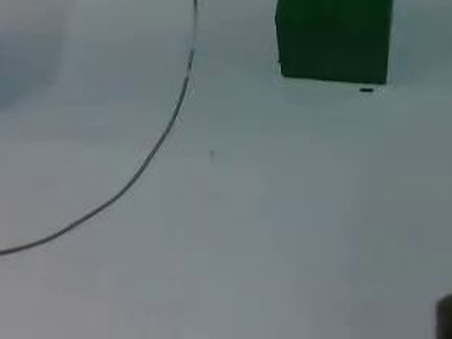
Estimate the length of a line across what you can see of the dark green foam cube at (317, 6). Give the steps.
Physical size ≈ 5.1 cm
Edge pixels: (276, 3), (392, 12)
Size in pixels = √((392 - 276)² + (12 - 3)²) = 116 px
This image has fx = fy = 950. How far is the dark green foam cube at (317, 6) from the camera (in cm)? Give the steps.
Depth = focal length × physical size / size in pixels = 950 × 5.1 / 116 = 41.8 cm
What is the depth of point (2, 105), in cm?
44.9
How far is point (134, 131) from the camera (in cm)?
44.1
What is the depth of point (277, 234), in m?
0.414
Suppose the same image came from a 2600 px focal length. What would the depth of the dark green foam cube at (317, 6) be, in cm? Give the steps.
Depth = focal length × physical size / size in pixels = 2600 × 5.1 / 116 = 114.3 cm
